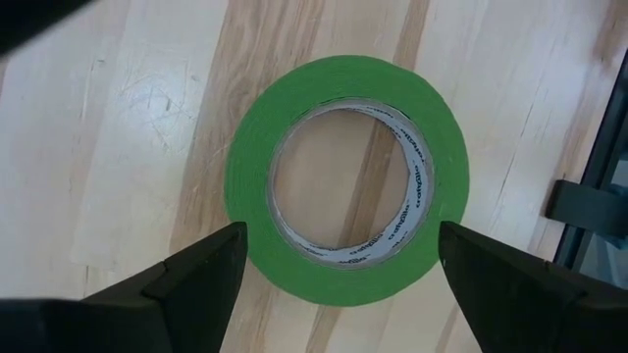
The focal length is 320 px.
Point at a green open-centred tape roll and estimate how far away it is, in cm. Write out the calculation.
Location: (349, 276)
Opposite edges: (293, 71), (402, 288)
Apparent span = √((402 − 293)² + (288 − 71)²) = 243 px
True span ≈ 13.4 cm
Distance from the camera = focal length × true span ÷ apparent span = 320 × 13.4 ÷ 243 = 17.6 cm
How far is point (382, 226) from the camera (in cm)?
18.0
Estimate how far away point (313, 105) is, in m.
0.160
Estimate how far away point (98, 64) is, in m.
0.153
